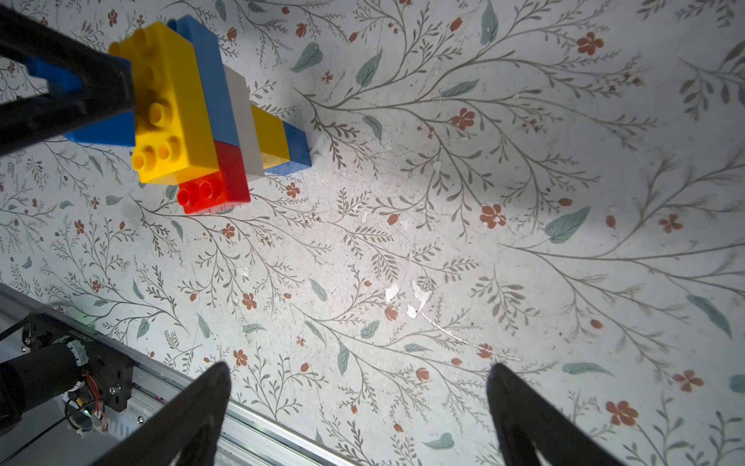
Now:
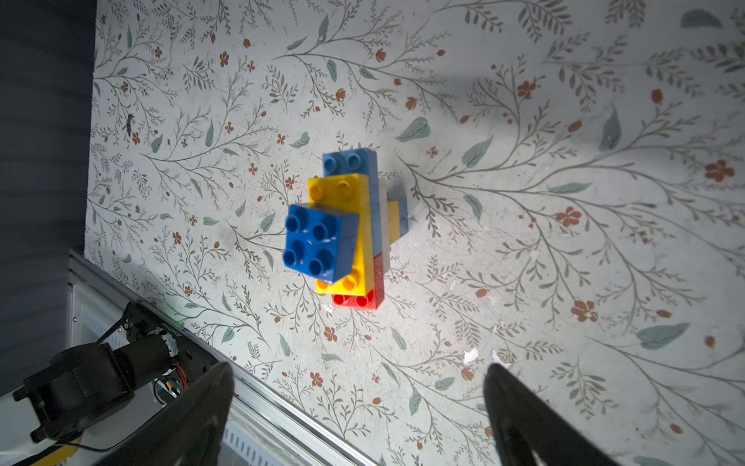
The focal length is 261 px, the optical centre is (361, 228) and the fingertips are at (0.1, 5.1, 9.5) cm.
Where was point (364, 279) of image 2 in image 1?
[188, 149]
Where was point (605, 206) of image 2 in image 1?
[495, 101]
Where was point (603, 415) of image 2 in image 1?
[527, 326]
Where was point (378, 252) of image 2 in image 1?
[228, 141]
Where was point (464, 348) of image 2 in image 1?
[384, 285]
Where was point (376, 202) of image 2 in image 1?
[220, 79]
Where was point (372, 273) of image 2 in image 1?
[214, 155]
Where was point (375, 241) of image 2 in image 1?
[215, 119]
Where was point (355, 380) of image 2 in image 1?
[280, 349]
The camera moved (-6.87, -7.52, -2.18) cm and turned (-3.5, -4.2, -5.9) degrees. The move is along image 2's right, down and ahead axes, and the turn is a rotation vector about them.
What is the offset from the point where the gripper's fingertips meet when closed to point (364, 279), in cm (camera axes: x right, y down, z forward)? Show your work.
Match in image 1: (188, 149)
Lens distortion: small
Corrected for the turn = (188, 149) rotated by (3.5, 4.2, 5.9) degrees = (220, 119)
Parallax in y = 119 - 279 = -160 px
Pixels from centre = 119 - 228 = -109 px
Depth = (focal length * move down - pixels from centre * move ahead) / parallax = (261 * (-7.52) - (-109) * (-2.18)) / (-160) = (-1962.72 - 237.62) / (-160) = -2200.34 / (-160) = 13.8 cm
Right of the camera ≈ 0.2 cm
Down from the camera ≈ 2.5 cm
Offset = (right, down, depth) - fingertips = (0.2, 2.5, 13.8) - (0.1, 5.1, 9.5) = (0.1, -2.6, 4.3) cm
Would the fingertips close on that exact spot? no
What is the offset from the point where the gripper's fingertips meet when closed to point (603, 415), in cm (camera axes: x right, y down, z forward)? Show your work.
Match in image 1: (527, 326)
Lens distortion: small, but non-square pixels can throw off triangulation
Estimated depth ≈ 22.4 cm
Right of the camera ≈ 20.9 cm
Down from the camera ≈ 15.0 cm
Offset = (right, down, depth) - fingertips = (20.9, 15.0, 22.4) - (0.1, 5.1, 9.5) = (20.8, 9.9, 12.9) cm
Would the fingertips close on that exact spot? no
